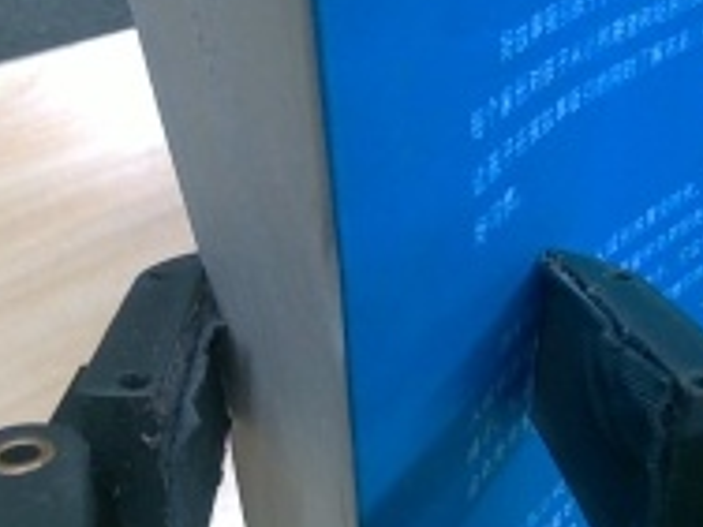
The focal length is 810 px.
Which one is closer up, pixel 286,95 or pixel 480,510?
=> Pixel 286,95
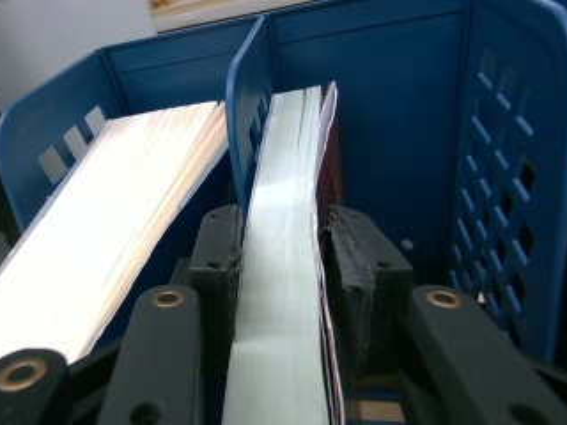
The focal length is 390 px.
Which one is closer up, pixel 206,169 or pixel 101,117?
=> Pixel 206,169
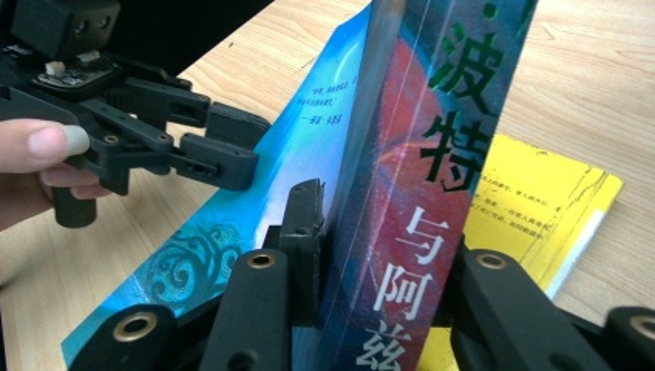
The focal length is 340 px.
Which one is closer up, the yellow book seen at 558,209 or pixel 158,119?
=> The yellow book seen at 558,209
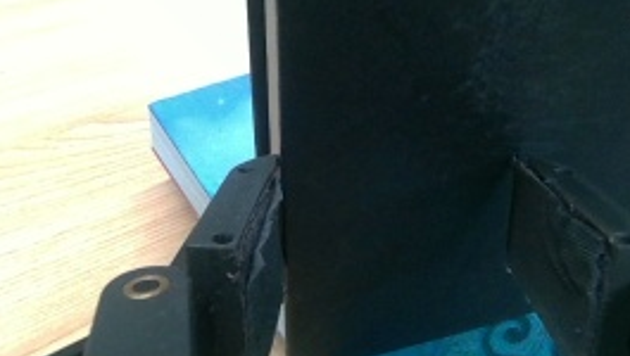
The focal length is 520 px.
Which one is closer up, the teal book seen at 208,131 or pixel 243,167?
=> Pixel 243,167
